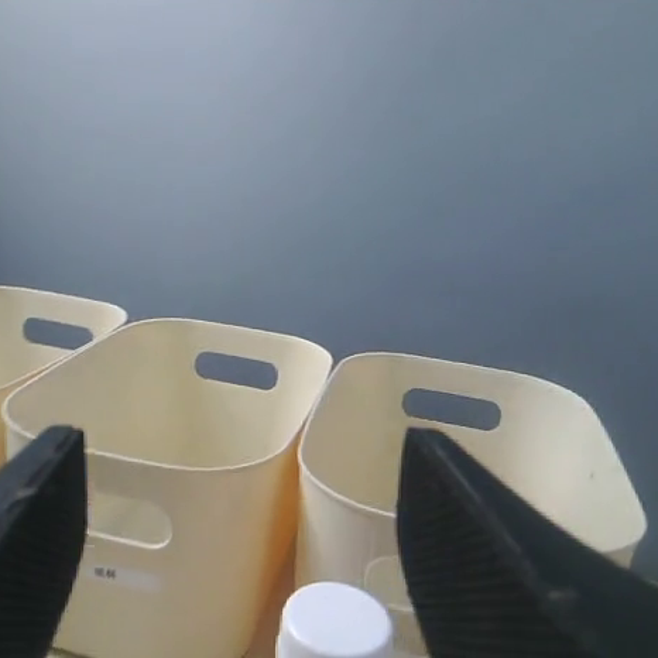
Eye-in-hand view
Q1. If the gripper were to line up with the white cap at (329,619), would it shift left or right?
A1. right

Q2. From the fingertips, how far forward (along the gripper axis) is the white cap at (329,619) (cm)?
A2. 8.8

